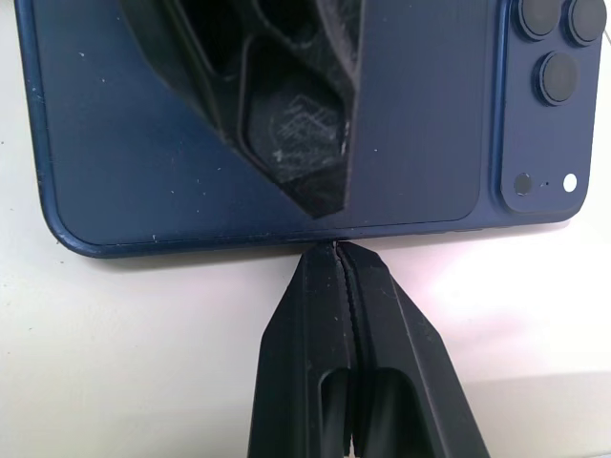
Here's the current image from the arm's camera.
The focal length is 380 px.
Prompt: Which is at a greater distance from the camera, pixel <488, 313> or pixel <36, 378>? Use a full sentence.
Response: Of the two, pixel <488, 313> and pixel <36, 378>, the farther is pixel <488, 313>.

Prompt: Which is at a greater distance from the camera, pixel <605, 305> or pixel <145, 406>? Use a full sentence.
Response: Of the two, pixel <605, 305> and pixel <145, 406>, the farther is pixel <605, 305>.

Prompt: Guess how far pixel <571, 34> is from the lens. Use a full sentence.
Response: From the viewpoint of this photo, pixel <571, 34> is 12.0 centimeters away.

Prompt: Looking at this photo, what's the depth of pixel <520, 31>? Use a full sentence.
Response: The depth of pixel <520, 31> is 11.4 centimeters.

